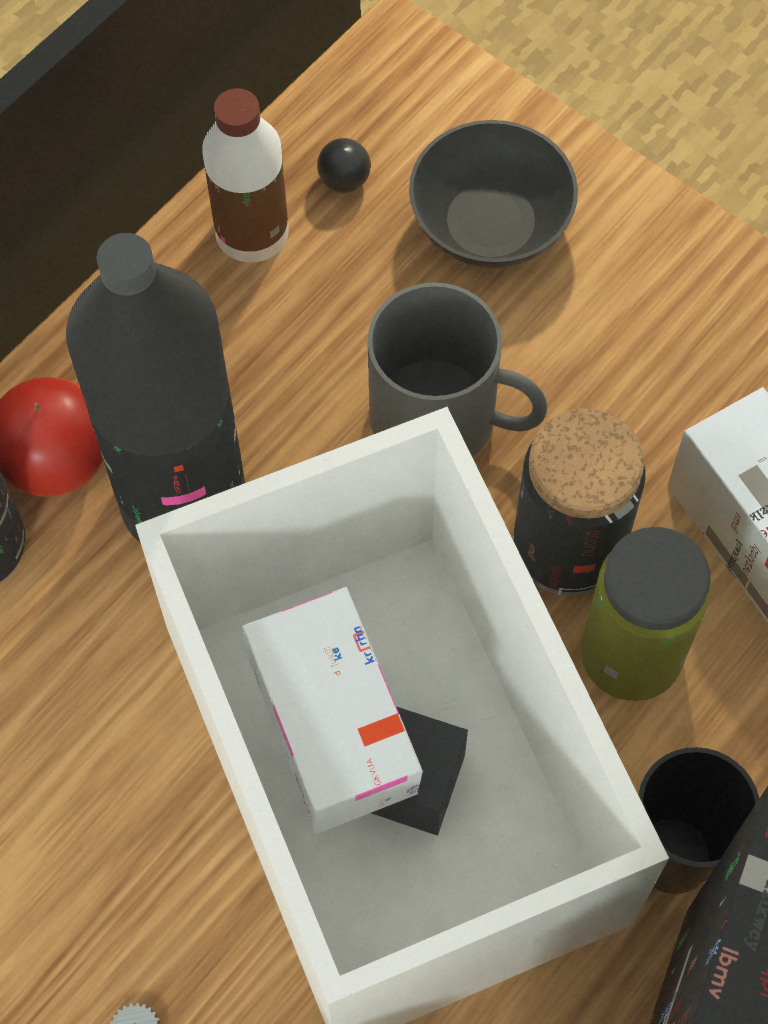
[INFO] distant one of the bottle at pixel [154, 382], the bowl at pixel [493, 193]: the bowl
[INFO] 3D distance between the cup at pixel [695, 812] and the bottle at pixel [154, 382]: 0.43 m
[INFO] measured distance the bowl at pixel [493, 193] to the box at pixel [332, 710]: 0.48 m
[INFO] distance camera to the box at pixel [332, 710]: 1.10 m
